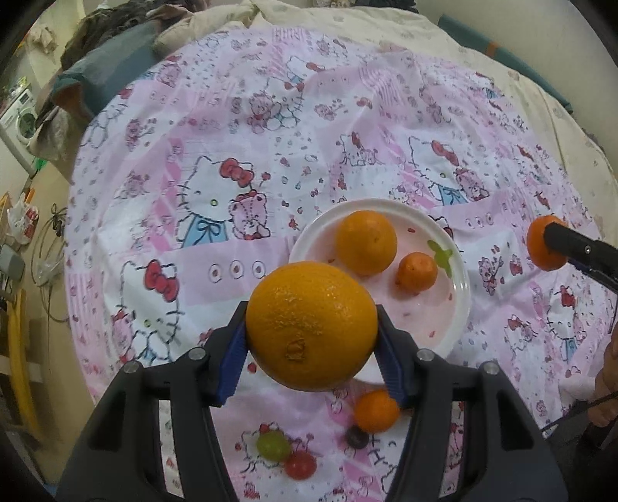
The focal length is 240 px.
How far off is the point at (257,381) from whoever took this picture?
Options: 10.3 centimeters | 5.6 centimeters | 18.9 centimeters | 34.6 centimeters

18.9 centimeters

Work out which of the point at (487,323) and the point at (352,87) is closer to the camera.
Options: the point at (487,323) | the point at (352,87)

the point at (487,323)

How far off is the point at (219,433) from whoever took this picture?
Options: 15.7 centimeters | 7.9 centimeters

15.7 centimeters

